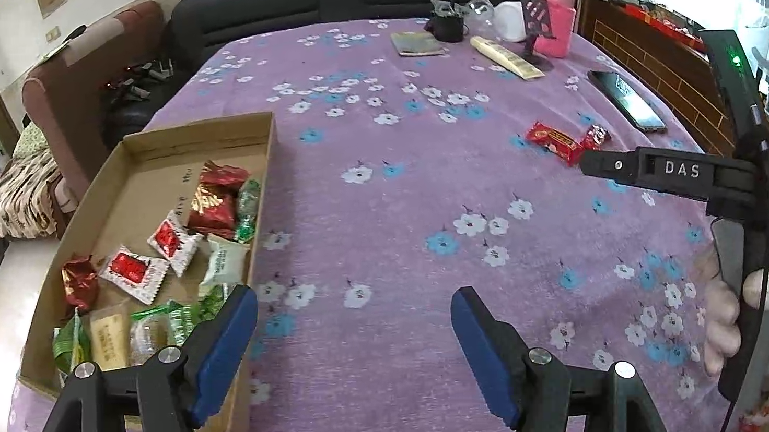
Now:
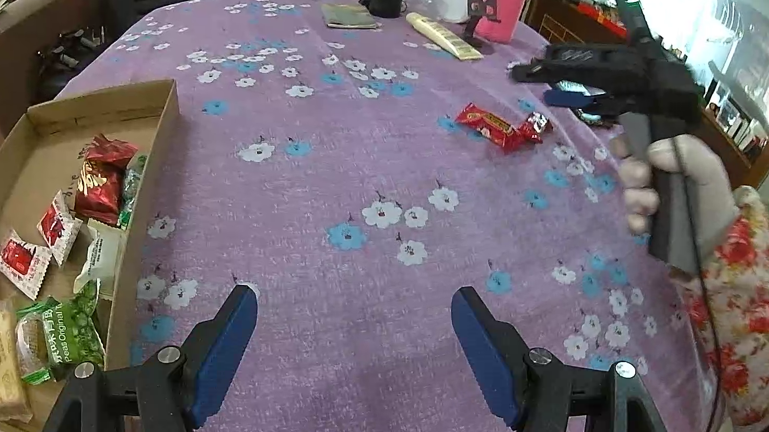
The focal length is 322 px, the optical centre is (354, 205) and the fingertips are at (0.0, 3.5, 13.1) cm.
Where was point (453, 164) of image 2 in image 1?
[526, 179]
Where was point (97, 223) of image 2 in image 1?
[217, 237]
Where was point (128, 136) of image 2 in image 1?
[236, 162]
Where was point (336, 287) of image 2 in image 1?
[435, 286]
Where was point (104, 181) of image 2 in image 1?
[220, 202]
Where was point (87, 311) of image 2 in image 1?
[213, 311]
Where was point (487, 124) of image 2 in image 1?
[553, 140]
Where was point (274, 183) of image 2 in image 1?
[376, 201]
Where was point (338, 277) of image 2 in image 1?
[437, 278]
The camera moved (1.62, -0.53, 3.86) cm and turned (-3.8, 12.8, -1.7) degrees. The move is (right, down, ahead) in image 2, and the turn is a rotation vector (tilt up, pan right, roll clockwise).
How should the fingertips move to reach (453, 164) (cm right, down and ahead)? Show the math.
Same point in image 1: (526, 179)
Lens distortion: too large to triangulate
Depth by eye ≈ 25.7 cm
Right of the camera ≈ 8.2 cm
Down from the camera ≈ -3.3 cm
Offset = (right, down, depth) - fingertips = (8.2, -3.3, 25.7) - (0.0, 3.5, 13.1) = (8.2, -6.8, 12.6) cm
Between the fingers? no
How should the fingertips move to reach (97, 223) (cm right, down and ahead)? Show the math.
Same point in image 1: (217, 237)
Lens distortion: too large to triangulate
Depth by eye ≈ 16.0 cm
Right of the camera ≈ -16.7 cm
Down from the camera ≈ 1.2 cm
Offset = (right, down, depth) - fingertips = (-16.7, 1.2, 16.0) - (0.0, 3.5, 13.1) = (-16.7, -2.3, 2.9) cm
Between the fingers? no
